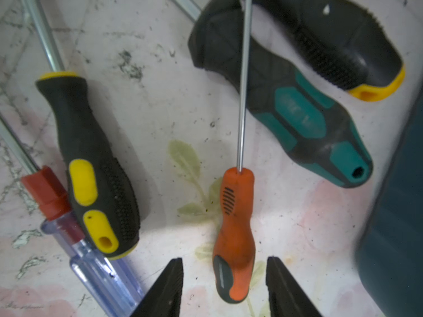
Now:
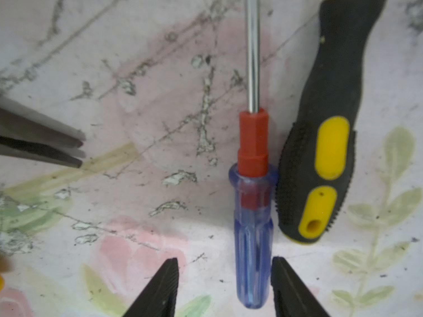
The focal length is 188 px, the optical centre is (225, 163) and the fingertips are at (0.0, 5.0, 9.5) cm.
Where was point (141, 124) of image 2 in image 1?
out of view
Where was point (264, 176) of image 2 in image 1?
[65, 214]
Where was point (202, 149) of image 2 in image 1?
[32, 208]
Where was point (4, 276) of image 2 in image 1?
out of view
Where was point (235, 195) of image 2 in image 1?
[56, 237]
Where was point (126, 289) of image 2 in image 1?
out of view
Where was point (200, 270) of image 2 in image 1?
[91, 311]
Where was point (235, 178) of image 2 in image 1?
[44, 225]
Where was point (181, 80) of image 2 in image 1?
out of view
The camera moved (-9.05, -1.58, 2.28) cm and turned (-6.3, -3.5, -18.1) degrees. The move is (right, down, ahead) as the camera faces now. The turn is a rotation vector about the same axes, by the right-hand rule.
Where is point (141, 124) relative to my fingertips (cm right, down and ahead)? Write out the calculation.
Same point in image 1: out of view, so can't triangulate
Depth ≈ 8.4 cm
Right of the camera = (x − centre x) × depth / focal length = (141 − 225) × 8.4 / 188 = -3.8 cm
Down from the camera = (y − centre y) × depth / focal length = (124 − 163) × 8.4 / 188 = -1.7 cm
From the fingertips = (right, down, depth) − fingertips = (-3.8, -1.7, 8.4) − (0.0, 5.0, 9.5) = (-3.8, -6.7, -1.1) cm
Between the fingers? no
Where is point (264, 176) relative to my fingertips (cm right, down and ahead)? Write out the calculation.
Same point in image 1: (65, 214)
Lens distortion: small
With the camera's turn undone = (65, 214) rotated by (6.3, 3.5, 18.1) degrees = (81, 144)
Disparity in x = 81 − 264 = -183 px
Pixels from centre = 81 − 225 = -144 px
Depth = (focal length × move right − pixels from centre × move ahead) / disparity = (188 × (-9.05) − (-144) × 2.28) / (-183) = (-1701.4 − (-328.32)) / (-183) = -1373.08 / (-183) = 7.5 cm
Right of the camera = (x − centre x) × depth / focal length = (264 − 225) × 7.5 / 188 = 1.6 cm
Down from the camera = (y − centre y) × depth / focal length = (176 − 163) × 7.5 / 188 = 0.5 cm
From the fingertips = (right, down, depth) − fingertips = (1.6, 0.5, 7.5) − (0.0, 5.0, 9.5) = (1.6, -4.5, -2.0) cm
Between the fingers? no
